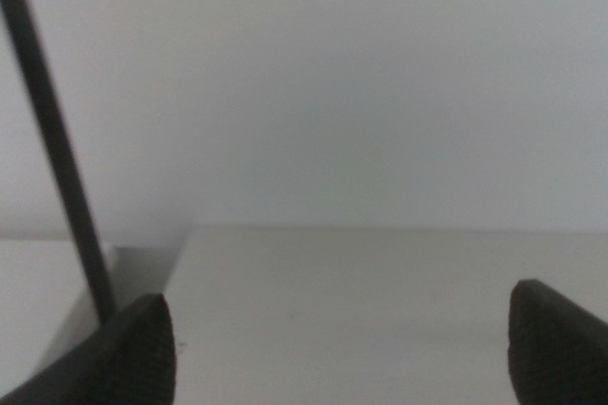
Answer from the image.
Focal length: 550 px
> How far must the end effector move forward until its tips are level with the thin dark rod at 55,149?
Still 13.1 inches.
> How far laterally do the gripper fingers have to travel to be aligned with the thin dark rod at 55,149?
8.9 inches left, approximately.
